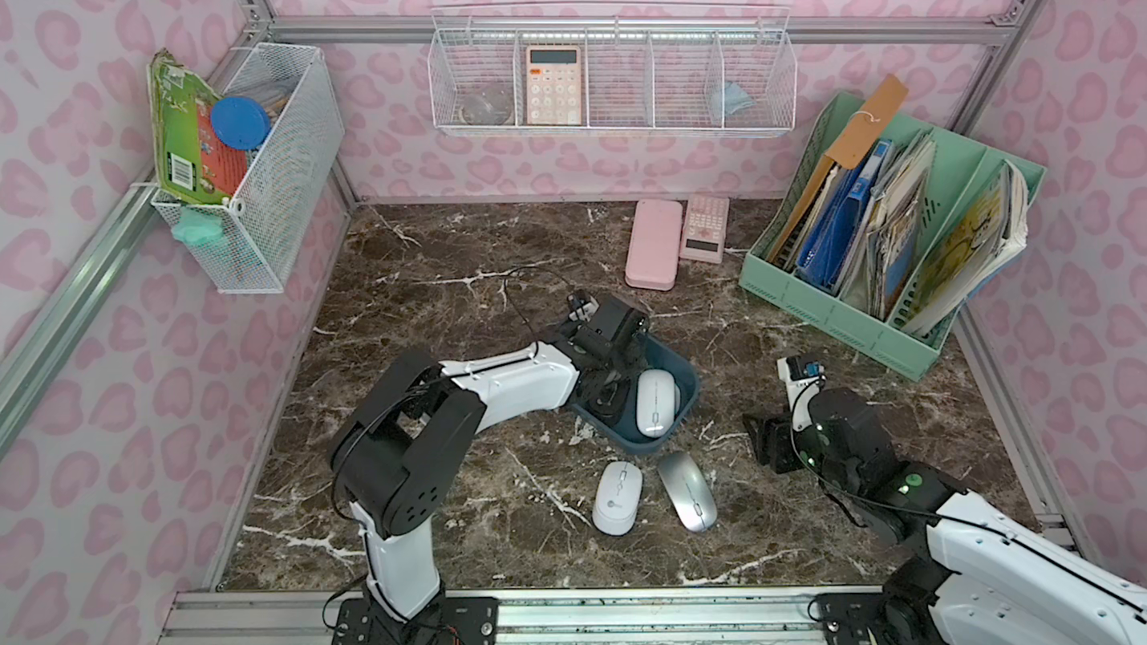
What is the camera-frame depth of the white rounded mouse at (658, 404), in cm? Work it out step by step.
Opposite edges: (658, 367), (658, 440)
True span ≈ 11.3 cm
Span in the image = 440 − 367 = 73 px
Focal length ≈ 600 px
Depth = focal length × true span ÷ span in the image = 600 × 11.3 ÷ 73 = 92.9 cm
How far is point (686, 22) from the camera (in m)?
0.950
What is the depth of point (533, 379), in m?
0.602
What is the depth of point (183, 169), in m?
0.693
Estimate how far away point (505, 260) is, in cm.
113.9
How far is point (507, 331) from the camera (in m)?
1.037
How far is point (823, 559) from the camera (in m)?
0.800
